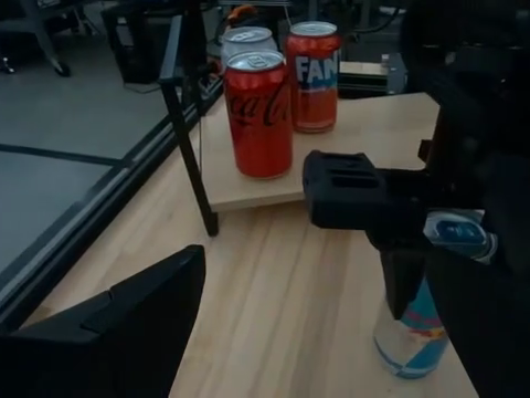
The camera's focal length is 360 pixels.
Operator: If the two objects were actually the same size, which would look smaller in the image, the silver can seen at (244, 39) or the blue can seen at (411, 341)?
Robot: The silver can.
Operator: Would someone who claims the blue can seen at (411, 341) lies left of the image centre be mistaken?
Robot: Yes.
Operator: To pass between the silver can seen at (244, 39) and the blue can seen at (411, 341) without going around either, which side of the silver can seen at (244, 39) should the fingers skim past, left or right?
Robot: Right.
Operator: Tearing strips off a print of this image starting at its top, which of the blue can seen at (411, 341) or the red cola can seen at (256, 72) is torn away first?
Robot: The red cola can.
